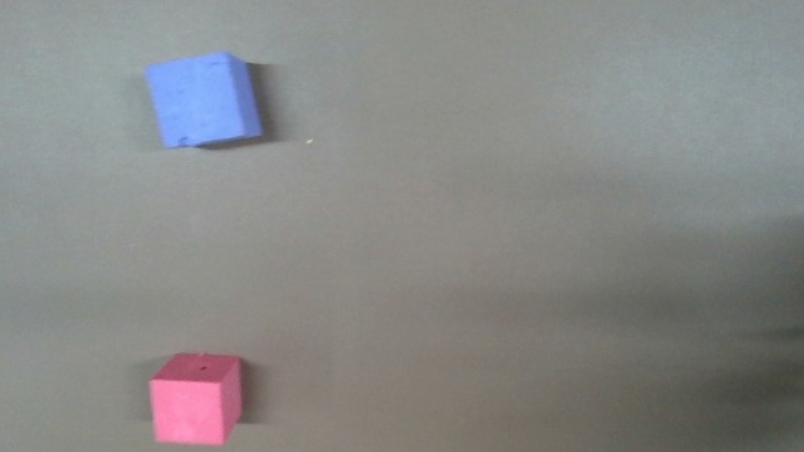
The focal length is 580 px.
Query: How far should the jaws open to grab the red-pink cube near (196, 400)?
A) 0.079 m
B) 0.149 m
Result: A
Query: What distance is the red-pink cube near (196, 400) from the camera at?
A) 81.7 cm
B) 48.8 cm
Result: B
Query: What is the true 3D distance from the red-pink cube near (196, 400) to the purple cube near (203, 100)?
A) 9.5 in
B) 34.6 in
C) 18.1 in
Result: A
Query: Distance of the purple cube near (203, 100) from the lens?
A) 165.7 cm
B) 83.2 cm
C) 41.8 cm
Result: C
